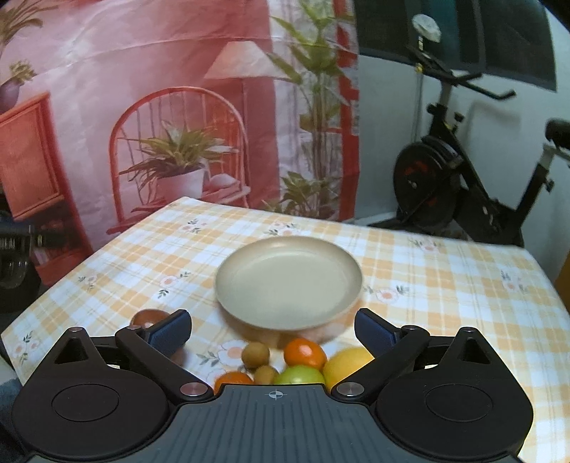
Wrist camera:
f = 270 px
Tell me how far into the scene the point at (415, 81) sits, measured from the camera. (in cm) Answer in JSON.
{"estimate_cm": 122.5}
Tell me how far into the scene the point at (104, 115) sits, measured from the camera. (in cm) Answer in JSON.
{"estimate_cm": 51.8}
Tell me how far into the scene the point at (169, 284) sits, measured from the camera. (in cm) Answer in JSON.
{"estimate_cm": 38.8}
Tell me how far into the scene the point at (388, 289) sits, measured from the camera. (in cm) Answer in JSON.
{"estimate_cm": 34.6}
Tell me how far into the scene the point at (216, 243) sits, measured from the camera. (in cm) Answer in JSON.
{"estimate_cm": 48.5}
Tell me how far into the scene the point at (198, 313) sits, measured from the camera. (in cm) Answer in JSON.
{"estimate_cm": 33.3}
